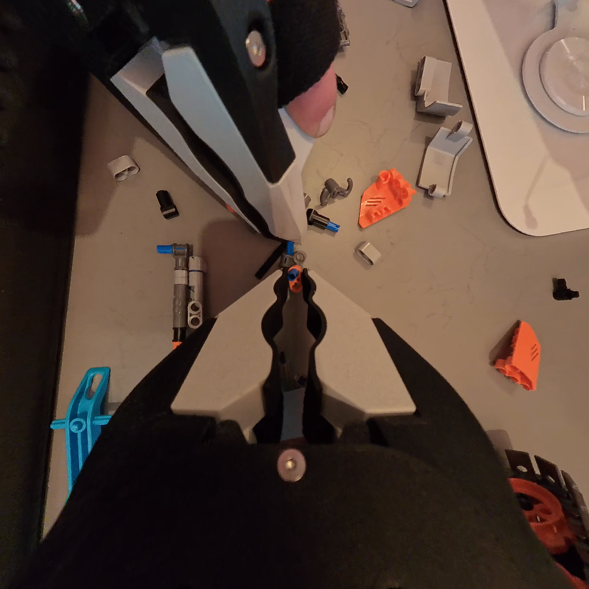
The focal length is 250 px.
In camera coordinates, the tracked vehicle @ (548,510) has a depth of 13.1cm.
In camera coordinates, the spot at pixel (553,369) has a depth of 17.4cm.
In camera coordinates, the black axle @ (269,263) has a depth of 15.6cm.
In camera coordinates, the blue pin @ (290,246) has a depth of 15.1cm.
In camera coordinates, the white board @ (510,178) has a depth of 18.1cm.
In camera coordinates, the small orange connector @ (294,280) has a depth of 15.0cm.
